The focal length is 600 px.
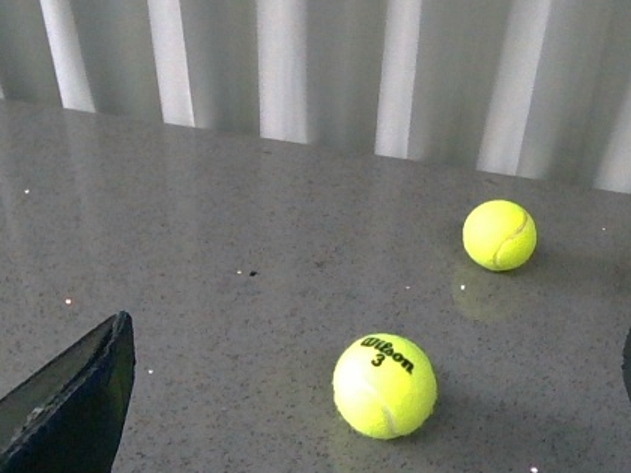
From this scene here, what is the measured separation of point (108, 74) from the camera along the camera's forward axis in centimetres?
80.3

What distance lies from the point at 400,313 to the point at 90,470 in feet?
1.45

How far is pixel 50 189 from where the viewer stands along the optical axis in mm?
663

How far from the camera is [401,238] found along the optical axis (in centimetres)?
61.1

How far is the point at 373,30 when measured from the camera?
67.1 centimetres

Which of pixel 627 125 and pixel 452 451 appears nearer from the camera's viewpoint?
pixel 452 451

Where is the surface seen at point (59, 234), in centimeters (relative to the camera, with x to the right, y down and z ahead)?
(-25.2, -0.2, 59.1)

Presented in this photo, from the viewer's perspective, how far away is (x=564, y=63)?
64.3 cm

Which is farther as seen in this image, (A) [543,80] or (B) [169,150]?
(B) [169,150]

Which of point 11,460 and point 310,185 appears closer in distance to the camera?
point 11,460

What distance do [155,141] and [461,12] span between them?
41.3 cm

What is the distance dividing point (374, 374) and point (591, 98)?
462 mm

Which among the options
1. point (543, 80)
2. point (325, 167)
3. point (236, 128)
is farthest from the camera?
point (236, 128)

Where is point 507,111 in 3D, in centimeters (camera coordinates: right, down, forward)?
(22.2, -14.5, 68.8)

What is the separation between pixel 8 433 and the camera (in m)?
0.07

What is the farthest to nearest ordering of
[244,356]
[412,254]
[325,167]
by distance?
[325,167] → [412,254] → [244,356]

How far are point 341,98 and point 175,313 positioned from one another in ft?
1.17

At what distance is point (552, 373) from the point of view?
46.4cm

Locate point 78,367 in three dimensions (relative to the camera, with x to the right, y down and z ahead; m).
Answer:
(-0.033, 0.018, 0.083)

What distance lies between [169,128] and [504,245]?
1.609 feet

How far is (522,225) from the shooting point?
53.9 cm

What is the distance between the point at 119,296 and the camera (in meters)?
0.52

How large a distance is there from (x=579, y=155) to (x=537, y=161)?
0.155ft
